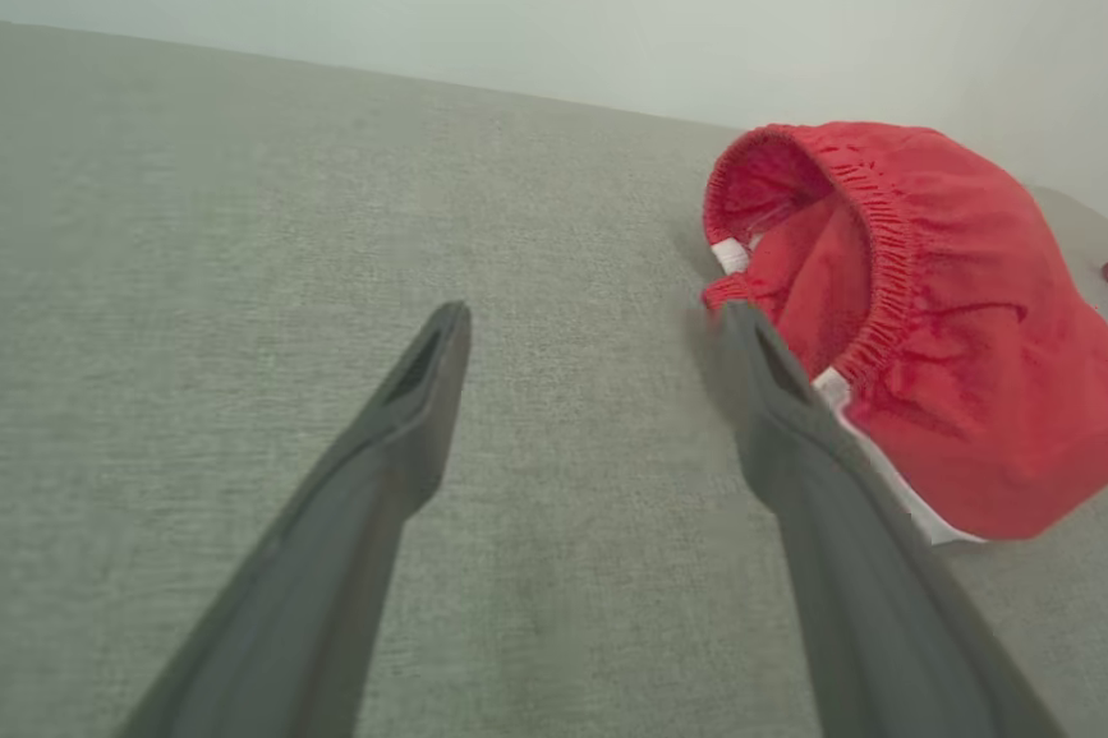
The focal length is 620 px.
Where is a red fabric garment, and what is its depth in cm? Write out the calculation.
Position in the image: (882, 241)
Edge pixels: (753, 131), (1100, 488)
Size in the image = √((1100 − 753)² + (488 − 131)²) = 498 px
True size ≈ 17.6 cm
Depth = focal length × true size ÷ size in the image = 620 × 17.6 ÷ 498 = 21.9 cm
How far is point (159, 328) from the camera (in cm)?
18.6
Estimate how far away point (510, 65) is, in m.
0.579
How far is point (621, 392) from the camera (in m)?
0.219
